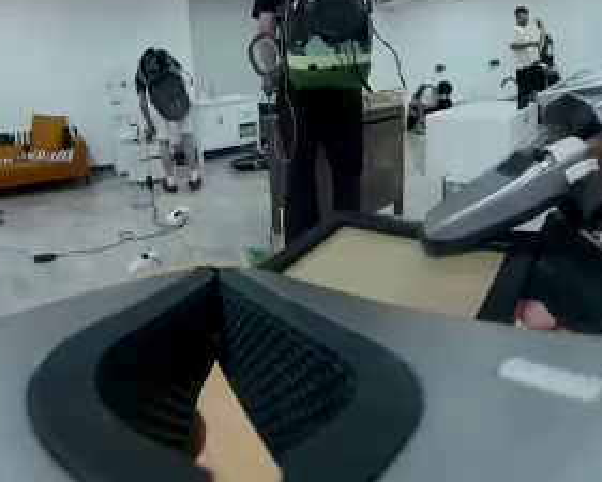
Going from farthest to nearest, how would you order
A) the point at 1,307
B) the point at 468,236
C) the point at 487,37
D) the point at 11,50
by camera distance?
the point at 487,37
the point at 11,50
the point at 1,307
the point at 468,236

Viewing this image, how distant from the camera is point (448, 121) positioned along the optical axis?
106.21 inches

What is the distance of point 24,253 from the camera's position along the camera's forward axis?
62.79 inches

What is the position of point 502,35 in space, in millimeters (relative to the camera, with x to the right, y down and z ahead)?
(3772, -3165, 4731)

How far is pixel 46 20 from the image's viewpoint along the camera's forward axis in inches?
87.24

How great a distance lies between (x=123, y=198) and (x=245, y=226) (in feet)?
4.223

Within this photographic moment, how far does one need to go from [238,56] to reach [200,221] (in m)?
3.060

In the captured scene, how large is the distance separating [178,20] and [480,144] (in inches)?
146.27

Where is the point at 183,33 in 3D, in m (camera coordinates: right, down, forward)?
(-1.445, -2.623, 3.348)

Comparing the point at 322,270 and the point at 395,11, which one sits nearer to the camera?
the point at 322,270

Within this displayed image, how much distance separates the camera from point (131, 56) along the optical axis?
3038 millimetres

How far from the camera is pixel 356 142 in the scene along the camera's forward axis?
1.383 metres

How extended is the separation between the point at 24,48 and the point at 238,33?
9.692 ft

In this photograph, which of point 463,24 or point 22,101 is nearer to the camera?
point 22,101

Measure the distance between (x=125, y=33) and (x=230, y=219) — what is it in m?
2.786

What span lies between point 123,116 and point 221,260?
239.1cm

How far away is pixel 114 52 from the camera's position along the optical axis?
2.880 m

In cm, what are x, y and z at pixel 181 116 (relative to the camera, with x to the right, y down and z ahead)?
(-96.1, -98.1, 236.8)

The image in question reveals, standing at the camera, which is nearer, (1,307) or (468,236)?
(468,236)

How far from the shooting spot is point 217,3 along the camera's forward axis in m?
3.518

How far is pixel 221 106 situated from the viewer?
3686 mm

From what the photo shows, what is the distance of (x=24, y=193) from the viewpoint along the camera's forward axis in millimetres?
2510

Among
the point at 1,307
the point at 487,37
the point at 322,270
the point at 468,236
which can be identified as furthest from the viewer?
the point at 487,37
